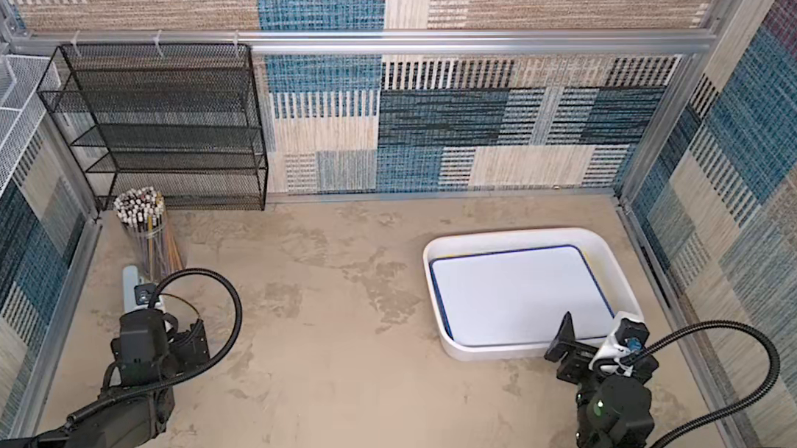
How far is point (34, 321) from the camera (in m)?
1.046
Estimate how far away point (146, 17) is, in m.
0.937
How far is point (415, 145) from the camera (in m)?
1.181
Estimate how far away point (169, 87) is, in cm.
105.5
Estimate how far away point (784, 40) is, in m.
0.823
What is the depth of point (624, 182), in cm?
124.7
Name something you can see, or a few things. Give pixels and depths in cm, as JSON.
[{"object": "black mesh shelf rack", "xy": [182, 122], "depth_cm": 111.5}]
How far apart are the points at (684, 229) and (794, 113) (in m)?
0.314
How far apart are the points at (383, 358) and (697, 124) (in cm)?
71.8
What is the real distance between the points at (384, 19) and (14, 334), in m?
0.841
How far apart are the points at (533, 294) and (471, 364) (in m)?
0.187
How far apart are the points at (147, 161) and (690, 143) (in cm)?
107.8
